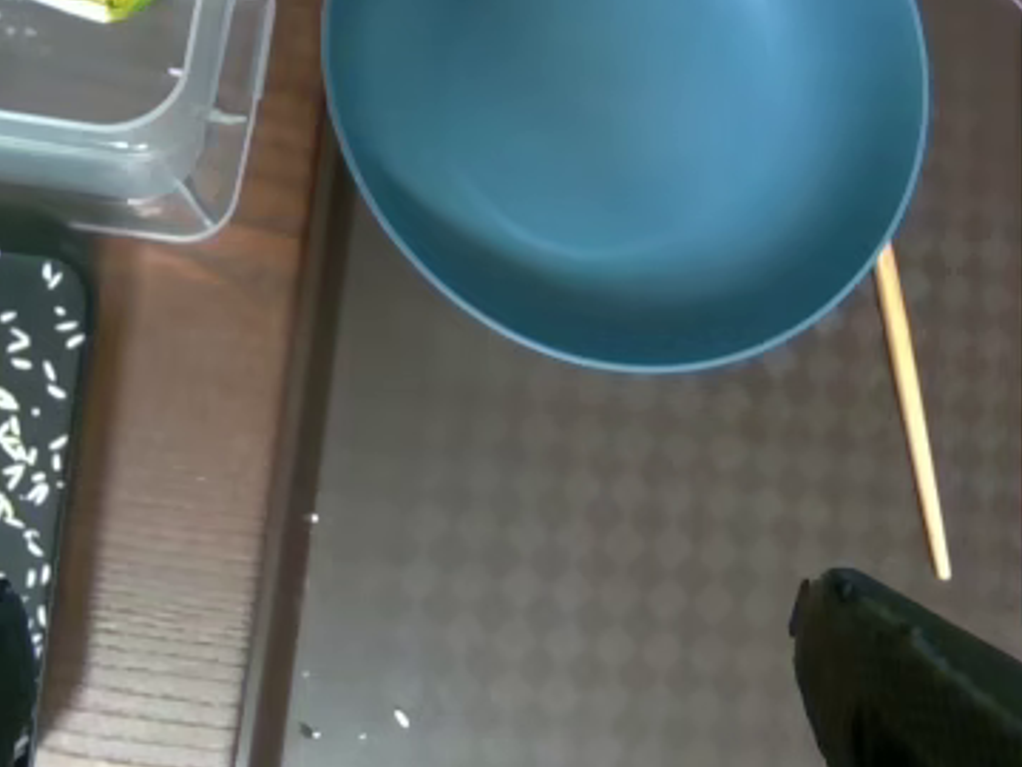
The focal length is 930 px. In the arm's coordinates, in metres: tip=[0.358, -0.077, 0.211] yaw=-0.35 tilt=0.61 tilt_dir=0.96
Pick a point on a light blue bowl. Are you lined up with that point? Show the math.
Light blue bowl: pixel (631, 72)
Going straight down, the gripper lands at: (288, 484)
Gap right in the image: about 0.121 m
Gap up in the image: about 0.150 m
Image right, in the arm's axes = (cos(yaw), sin(yaw)) = (cos(-0.35), sin(-0.35)) = (0.939, -0.343)
Image up, in the arm's axes = (-sin(yaw), cos(yaw)) = (0.343, 0.939)
Move = gap right * image right + gap up * image up = 0.121 * (0.939, -0.343) + 0.150 * (0.343, 0.939) = (0.165, 0.099) m
Goal = tip + move = (0.358, -0.077) + (0.165, 0.099) = (0.523, 0.022) m
Distance to move = sqrt(0.165^2 + 0.099^2) = 0.192 m
Lined up (within 0.02 m)? 0.192 >= 0.02, so no
